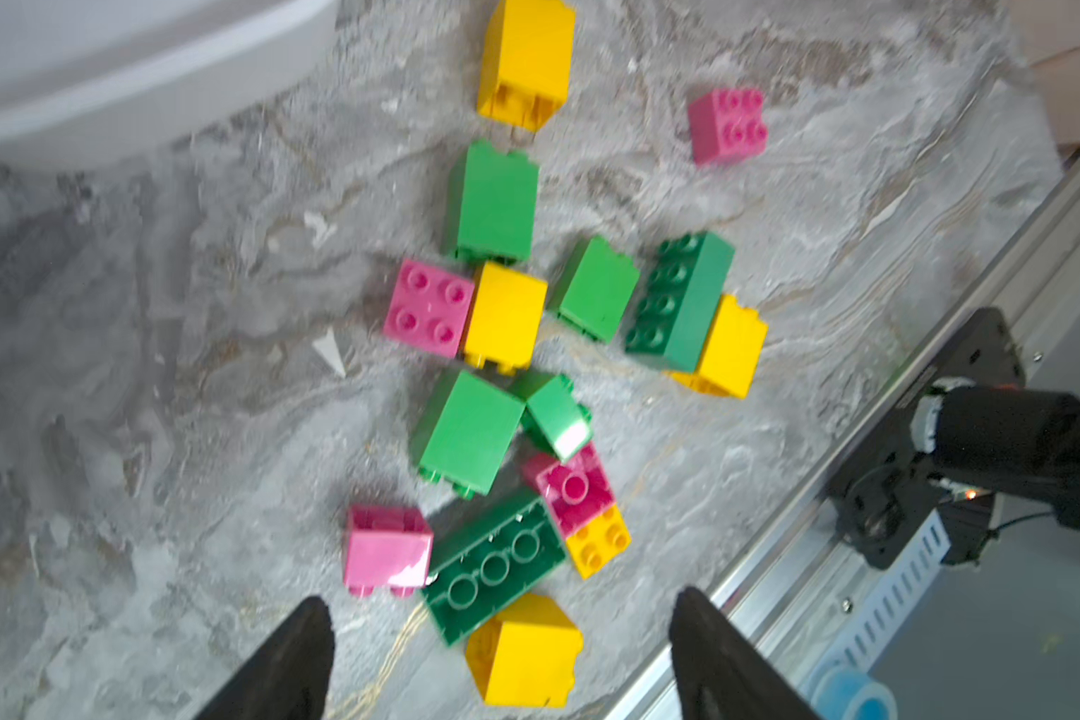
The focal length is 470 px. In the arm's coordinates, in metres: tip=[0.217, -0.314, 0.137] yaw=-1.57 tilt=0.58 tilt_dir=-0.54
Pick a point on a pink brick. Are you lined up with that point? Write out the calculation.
Pink brick: pixel (432, 296)
Going straight down, the gripper lands at: (403, 474)
Error right in the image ≈ 0.008 m
Error up in the image ≈ 0.073 m
Image right, in the arm's axes = (cos(yaw), sin(yaw)) = (cos(-1.57), sin(-1.57)) = (0.001, -1.000)
Image up, in the arm's axes = (-sin(yaw), cos(yaw)) = (1.000, 0.001)
Move = error right × image right + error up × image up = 0.008 × (0.001, -1.000) + 0.073 × (1.000, 0.001) = (0.073, -0.008) m
Goal = tip + move = (0.217, -0.314) + (0.073, -0.008) = (0.290, -0.322) m
Length of the move = √(0.073² + (-0.008)²) = 0.073 m
Lined up (within 0.02 m)? 0.073 ≥ 0.02, so no
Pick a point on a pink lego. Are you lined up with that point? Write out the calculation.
Pink lego: pixel (728, 129)
Going straight down, the gripper lands at: (403, 474)
Error right in the image ≈ 0.161 m
Error up in the image ≈ 0.160 m
Image right, in the arm's axes = (cos(yaw), sin(yaw)) = (cos(-1.57), sin(-1.57)) = (0.001, -1.000)
Image up, in the arm's axes = (-sin(yaw), cos(yaw)) = (1.000, 0.001)
Move = error right × image right + error up × image up = 0.161 × (0.001, -1.000) + 0.160 × (1.000, 0.001) = (0.160, -0.161) m
Goal = tip + move = (0.217, -0.314) + (0.160, -0.161) = (0.377, -0.475) m
Length of the move = √(0.160² + (-0.161)²) = 0.227 m
Lined up (within 0.02 m)? 0.227 ≥ 0.02, so no
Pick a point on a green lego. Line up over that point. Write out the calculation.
Green lego: pixel (502, 553)
Going straight down, the gripper lands at: (403, 474)
Error right in the image ≈ 0.041 m
Error up in the image ≈ -0.031 m
Image right, in the arm's axes = (cos(yaw), sin(yaw)) = (cos(-1.57), sin(-1.57)) = (0.001, -1.000)
Image up, in the arm's axes = (-sin(yaw), cos(yaw)) = (1.000, 0.001)
Move = error right × image right + error up × image up = 0.041 × (0.001, -1.000) + (-0.031) × (1.000, 0.001) = (-0.031, -0.041) m
Goal = tip + move = (0.217, -0.314) + (-0.031, -0.041) = (0.186, -0.355) m
Length of the move = √((-0.031)² + (-0.041)²) = 0.051 m
Already lined up (within 0.02 m)? 0.051 ≥ 0.02, so no
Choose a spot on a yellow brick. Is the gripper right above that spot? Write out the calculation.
Yellow brick: pixel (526, 58)
Going straight down, the gripper lands at: (403, 474)
Error right in the image ≈ 0.044 m
Error up in the image ≈ 0.166 m
Image right, in the arm's axes = (cos(yaw), sin(yaw)) = (cos(-1.57), sin(-1.57)) = (0.001, -1.000)
Image up, in the arm's axes = (-sin(yaw), cos(yaw)) = (1.000, 0.001)
Move = error right × image right + error up × image up = 0.044 × (0.001, -1.000) + 0.166 × (1.000, 0.001) = (0.166, -0.044) m
Goal = tip + move = (0.217, -0.314) + (0.166, -0.044) = (0.383, -0.358) m
Length of the move = √(0.166² + (-0.044)²) = 0.172 m
Lined up (within 0.02 m)? 0.172 ≥ 0.02, so no
